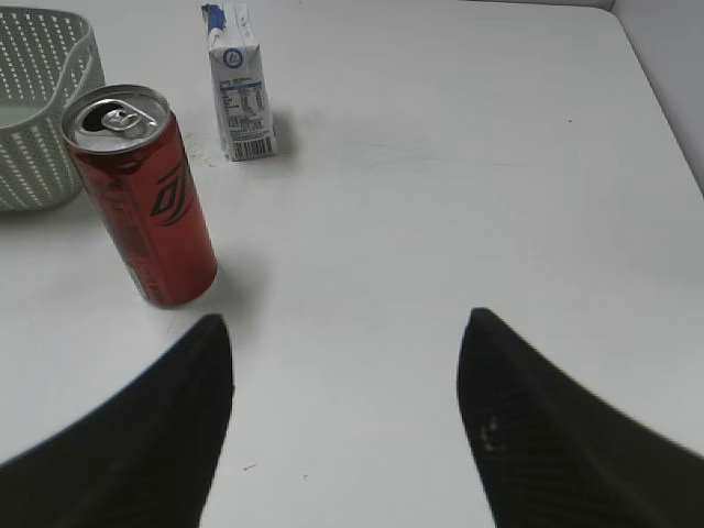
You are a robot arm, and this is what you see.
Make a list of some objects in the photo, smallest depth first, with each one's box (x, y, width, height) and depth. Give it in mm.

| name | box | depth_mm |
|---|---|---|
| red soda can | [62, 85, 155, 221] | 261 |
| white milk carton | [201, 3, 76, 158] | 416 |
| gray plastic basket | [0, 7, 105, 204] | 454 |

